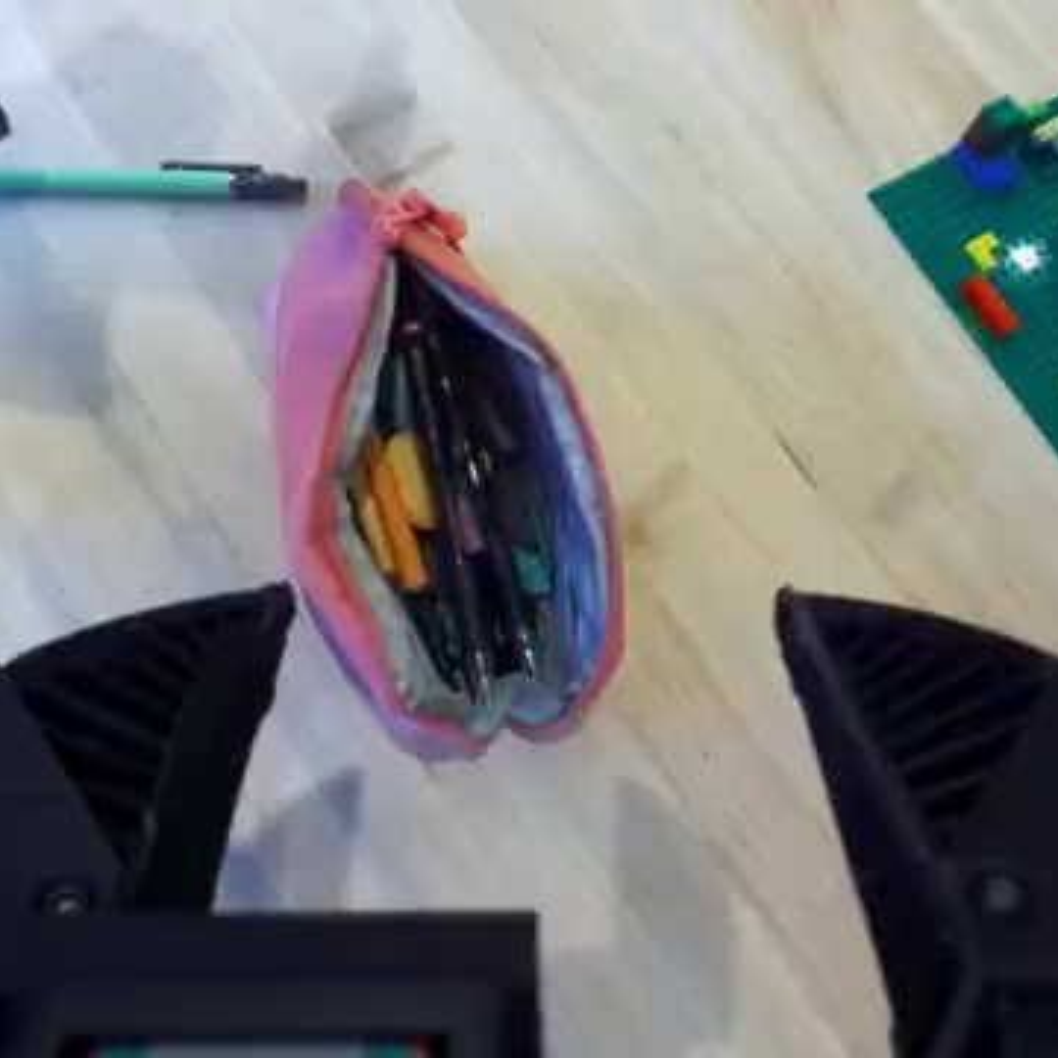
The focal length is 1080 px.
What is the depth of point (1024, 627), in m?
0.476
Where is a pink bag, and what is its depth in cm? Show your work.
Position in the image: (445, 486)
Edge pixels: (393, 188), (486, 745)
Apparent size = sqrt((486 - 393)**2 + (745 - 188)**2) = 565 px
Physical size ~ 20.5 cm
Distance = focal length * physical size / apparent size = 1080 * 20.5 / 565 = 39.2 cm
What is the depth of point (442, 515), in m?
0.416
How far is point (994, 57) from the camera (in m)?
0.571
